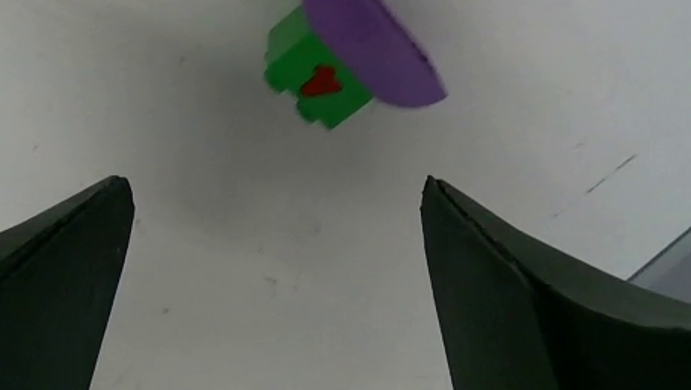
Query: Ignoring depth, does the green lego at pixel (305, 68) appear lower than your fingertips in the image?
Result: No.
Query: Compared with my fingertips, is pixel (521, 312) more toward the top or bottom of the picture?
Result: Bottom.
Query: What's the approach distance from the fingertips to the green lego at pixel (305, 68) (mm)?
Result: 51 millimetres.
